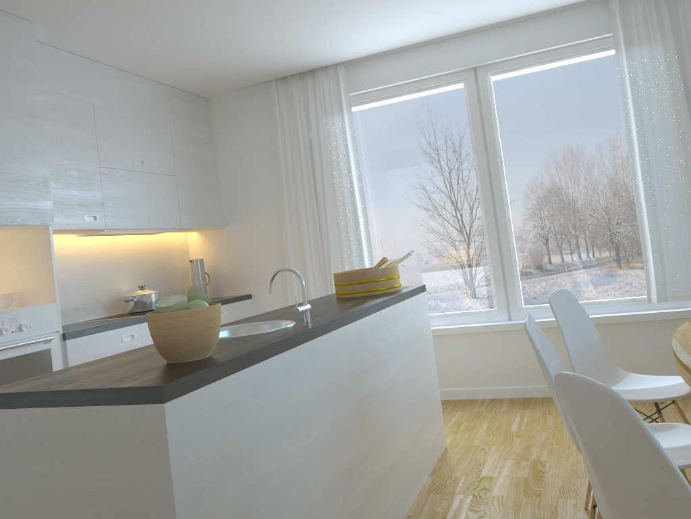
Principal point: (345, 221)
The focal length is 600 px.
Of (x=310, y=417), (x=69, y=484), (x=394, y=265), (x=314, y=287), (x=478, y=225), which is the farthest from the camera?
(x=314, y=287)

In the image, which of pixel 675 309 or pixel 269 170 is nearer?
pixel 675 309

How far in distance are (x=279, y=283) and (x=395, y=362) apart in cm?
237

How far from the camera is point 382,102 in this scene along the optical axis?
4.83 meters

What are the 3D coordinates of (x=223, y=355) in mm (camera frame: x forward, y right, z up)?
(1660, -340, -370)

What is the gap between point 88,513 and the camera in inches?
54.4

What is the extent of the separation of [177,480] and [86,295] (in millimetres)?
3253

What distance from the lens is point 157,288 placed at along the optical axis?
4923mm

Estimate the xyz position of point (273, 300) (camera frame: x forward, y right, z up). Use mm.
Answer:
(5068, -610, -666)

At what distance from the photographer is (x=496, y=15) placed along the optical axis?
4.17 metres

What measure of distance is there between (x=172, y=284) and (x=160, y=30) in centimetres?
224

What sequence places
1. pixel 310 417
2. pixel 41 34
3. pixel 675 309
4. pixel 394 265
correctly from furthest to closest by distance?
pixel 675 309 → pixel 41 34 → pixel 394 265 → pixel 310 417

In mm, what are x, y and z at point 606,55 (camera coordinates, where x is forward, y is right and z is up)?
(4216, 1846, 1175)

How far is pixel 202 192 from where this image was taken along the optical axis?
5033 millimetres

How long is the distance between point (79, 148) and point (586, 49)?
11.5 feet

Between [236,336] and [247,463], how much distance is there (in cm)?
55

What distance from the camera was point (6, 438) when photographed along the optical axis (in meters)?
1.48

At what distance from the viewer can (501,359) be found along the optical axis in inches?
173

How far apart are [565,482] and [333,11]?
2929 mm

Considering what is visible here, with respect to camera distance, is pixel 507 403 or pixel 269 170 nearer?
pixel 507 403

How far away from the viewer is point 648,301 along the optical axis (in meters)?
3.98

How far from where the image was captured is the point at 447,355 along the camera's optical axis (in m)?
4.53

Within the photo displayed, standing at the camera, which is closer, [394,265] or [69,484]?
[69,484]
